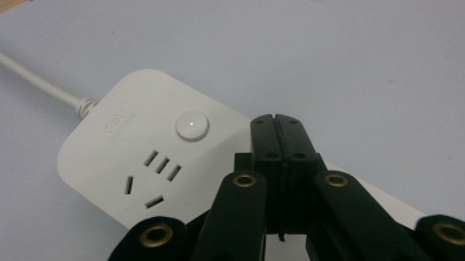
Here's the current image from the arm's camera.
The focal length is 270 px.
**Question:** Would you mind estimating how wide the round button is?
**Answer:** 15 mm

